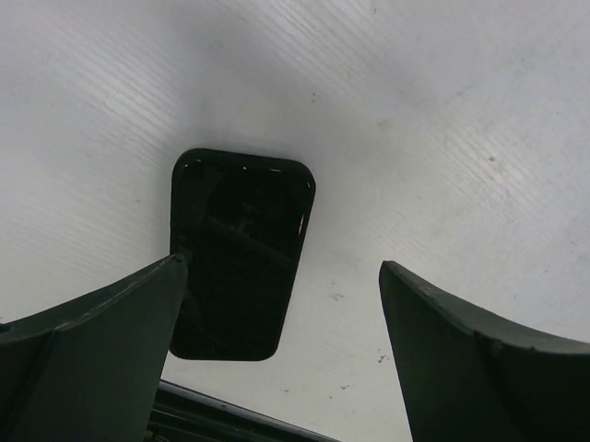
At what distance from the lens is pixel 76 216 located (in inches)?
7.88

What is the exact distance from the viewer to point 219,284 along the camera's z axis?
0.22 m

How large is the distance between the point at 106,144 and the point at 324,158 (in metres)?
0.11

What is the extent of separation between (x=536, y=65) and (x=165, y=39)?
0.19m

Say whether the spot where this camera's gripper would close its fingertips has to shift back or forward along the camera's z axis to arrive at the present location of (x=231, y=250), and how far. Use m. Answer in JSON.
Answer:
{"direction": "forward", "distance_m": 0.064}

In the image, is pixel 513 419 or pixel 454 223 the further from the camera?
pixel 454 223

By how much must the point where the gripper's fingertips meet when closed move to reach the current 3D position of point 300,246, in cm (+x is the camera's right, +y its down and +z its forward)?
(0.9, -0.5, 6.8)

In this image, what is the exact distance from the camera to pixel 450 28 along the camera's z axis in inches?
6.84

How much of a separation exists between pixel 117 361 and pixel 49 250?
15.0 centimetres

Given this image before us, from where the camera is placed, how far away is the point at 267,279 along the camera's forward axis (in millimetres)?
227

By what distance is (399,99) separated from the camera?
0.19m

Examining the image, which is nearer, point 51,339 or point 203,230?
point 51,339

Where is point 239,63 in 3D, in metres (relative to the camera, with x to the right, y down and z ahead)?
(-0.025, -0.077, 0.170)

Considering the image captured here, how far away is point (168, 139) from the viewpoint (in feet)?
0.60

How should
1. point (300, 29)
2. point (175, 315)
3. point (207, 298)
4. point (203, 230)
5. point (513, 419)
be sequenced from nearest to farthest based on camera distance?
point (513, 419)
point (175, 315)
point (300, 29)
point (203, 230)
point (207, 298)

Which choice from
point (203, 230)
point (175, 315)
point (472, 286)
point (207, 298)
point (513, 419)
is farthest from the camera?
point (472, 286)

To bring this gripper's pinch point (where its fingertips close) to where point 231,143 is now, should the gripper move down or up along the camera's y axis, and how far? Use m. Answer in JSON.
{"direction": "up", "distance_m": 0.060}

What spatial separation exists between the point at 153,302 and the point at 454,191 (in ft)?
0.60

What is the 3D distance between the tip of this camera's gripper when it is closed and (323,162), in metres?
0.08

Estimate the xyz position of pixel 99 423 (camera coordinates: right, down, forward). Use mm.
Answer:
(-47, 48, 87)

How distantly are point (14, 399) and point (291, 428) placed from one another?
313 mm

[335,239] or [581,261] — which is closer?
[335,239]

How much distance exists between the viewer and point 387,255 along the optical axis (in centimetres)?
24.0

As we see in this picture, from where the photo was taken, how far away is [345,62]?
0.18 m

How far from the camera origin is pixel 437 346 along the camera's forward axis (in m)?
0.09

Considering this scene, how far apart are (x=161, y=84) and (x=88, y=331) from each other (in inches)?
5.05

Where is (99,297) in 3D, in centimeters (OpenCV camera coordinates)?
(-5.3, 2.0, 9.8)
